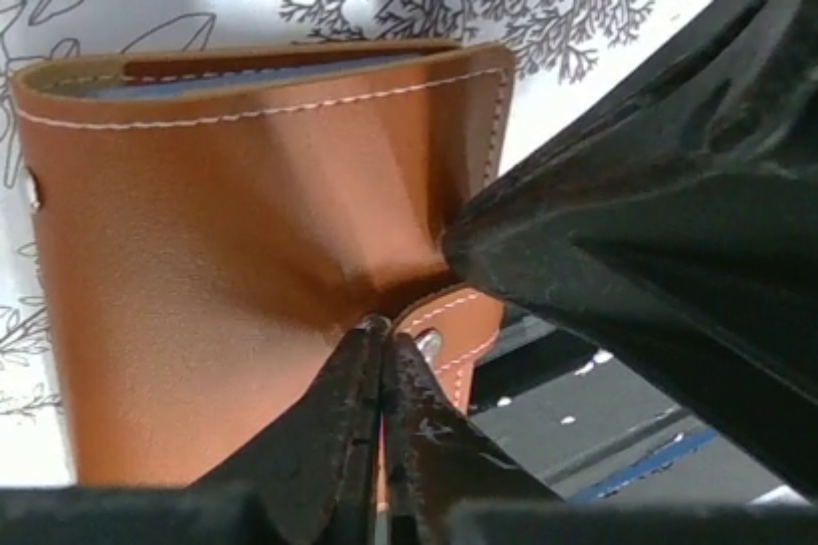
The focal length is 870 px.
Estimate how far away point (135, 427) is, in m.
0.146
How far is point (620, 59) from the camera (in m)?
0.166
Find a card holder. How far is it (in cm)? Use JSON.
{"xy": [253, 179], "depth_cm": 12.9}
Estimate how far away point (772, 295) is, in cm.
10.6
